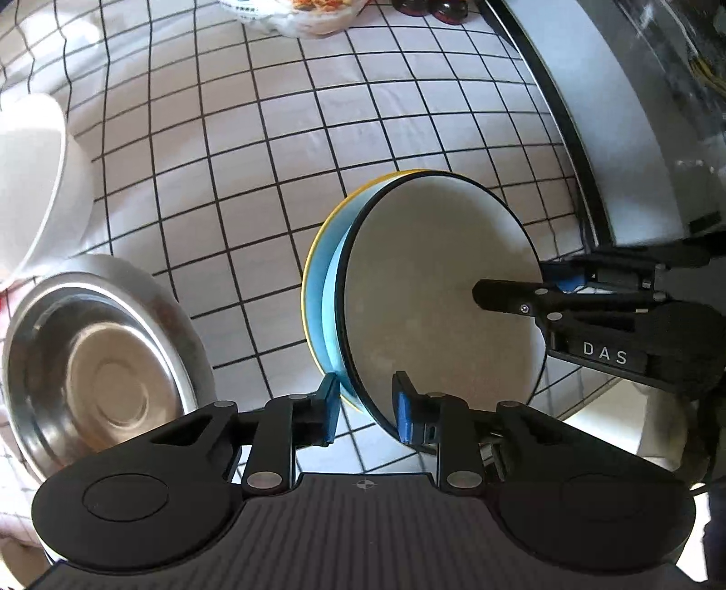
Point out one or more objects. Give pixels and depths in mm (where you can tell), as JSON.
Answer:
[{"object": "dark ledge", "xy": [566, 135], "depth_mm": 272}, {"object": "steel bowl", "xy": [100, 363], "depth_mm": 209}, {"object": "white bowl", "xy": [32, 181]}, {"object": "yellow-rimmed blue plate", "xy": [317, 290]}, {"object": "checked tablecloth", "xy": [272, 150], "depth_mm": 248}]

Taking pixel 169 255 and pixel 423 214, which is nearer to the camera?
pixel 423 214

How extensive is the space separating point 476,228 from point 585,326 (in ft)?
0.269

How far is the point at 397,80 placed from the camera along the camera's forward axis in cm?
27.1

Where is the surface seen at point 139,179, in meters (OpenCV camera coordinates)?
(-0.185, -0.102, 0.225)

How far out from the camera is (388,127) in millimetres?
269

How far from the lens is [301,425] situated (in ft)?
0.315

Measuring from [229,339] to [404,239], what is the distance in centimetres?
15.6

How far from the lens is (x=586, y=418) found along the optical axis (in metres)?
0.299

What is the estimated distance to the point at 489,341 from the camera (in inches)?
7.05

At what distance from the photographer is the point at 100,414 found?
0.211 m

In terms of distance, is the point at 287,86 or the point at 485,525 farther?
the point at 287,86

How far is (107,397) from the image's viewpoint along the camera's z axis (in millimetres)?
214

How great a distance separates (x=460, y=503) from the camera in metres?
0.052

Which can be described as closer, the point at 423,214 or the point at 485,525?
the point at 485,525

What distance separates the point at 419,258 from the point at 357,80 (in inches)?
8.15

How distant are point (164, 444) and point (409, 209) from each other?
14.0 cm

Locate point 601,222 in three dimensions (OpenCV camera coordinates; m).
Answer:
(0.242, -0.079, 0.272)
